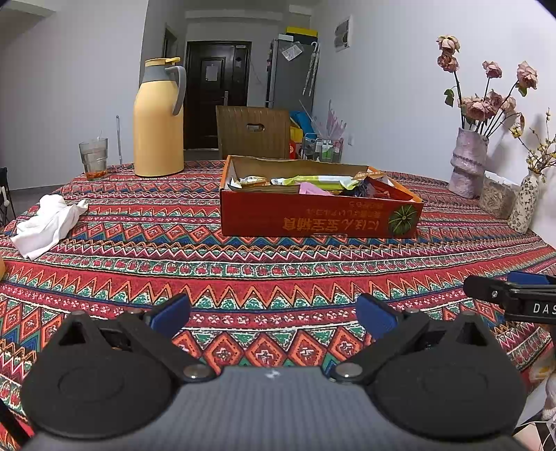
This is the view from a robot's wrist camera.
The zigzag-patterned red tablecloth located at (243, 271) sits 29.9 cm from the camera.
The spot at (424, 59) sits 96.8 cm from the camera.
The spot at (224, 147) sits 118.7 cm from the camera.
The spot at (228, 23) sits 344.5 cm from the camera.
The spot at (267, 279) sits 28.8 cm from the camera.
The spot at (254, 351) sits 19.9 cm from the camera.
